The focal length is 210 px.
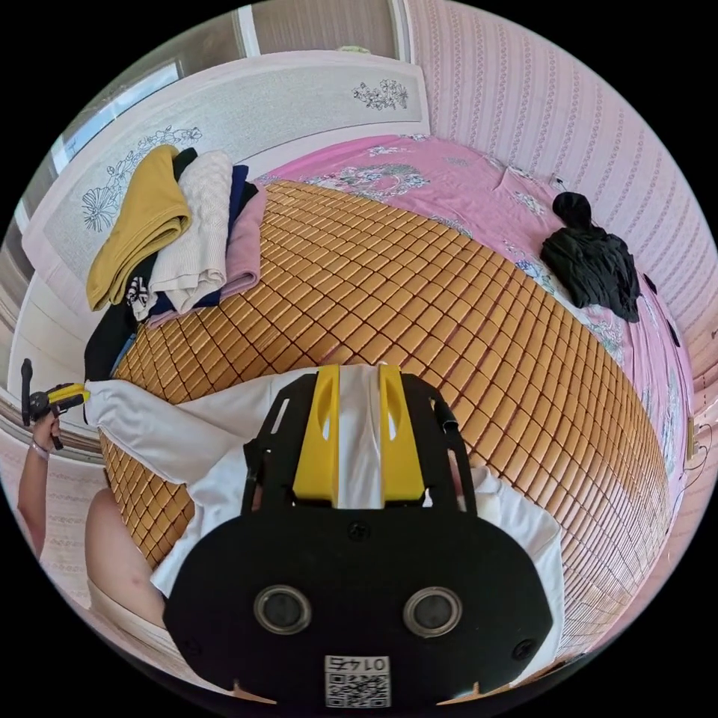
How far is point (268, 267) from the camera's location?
0.331m

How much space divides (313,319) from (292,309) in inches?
1.51

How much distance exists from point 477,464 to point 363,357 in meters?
0.186

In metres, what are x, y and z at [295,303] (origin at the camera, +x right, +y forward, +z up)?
(-0.095, 0.296, 0.092)

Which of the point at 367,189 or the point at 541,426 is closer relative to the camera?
the point at 541,426

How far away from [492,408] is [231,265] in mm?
431

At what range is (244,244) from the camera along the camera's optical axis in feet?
0.987

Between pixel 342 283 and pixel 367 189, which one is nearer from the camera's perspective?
pixel 342 283

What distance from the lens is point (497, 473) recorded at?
19.4cm

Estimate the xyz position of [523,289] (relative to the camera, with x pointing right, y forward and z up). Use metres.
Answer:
(0.288, 0.288, 0.133)

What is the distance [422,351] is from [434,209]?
0.376 m

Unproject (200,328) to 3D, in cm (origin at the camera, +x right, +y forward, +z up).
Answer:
(-27.4, 29.6, 6.2)

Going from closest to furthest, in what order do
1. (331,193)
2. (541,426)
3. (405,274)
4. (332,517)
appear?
(332,517) → (541,426) → (405,274) → (331,193)

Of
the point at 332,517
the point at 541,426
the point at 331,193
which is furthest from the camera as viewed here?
the point at 331,193

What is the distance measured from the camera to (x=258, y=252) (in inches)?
12.44

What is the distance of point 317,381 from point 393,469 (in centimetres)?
5.5

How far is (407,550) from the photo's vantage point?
3.9 cm

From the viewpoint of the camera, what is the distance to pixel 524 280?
0.970 feet

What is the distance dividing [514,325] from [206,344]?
47.9 cm

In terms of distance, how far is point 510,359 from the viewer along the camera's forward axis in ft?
0.798

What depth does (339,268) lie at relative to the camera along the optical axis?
0.319 meters

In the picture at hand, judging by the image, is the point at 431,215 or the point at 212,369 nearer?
the point at 212,369

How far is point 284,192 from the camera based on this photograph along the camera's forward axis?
45.9 centimetres
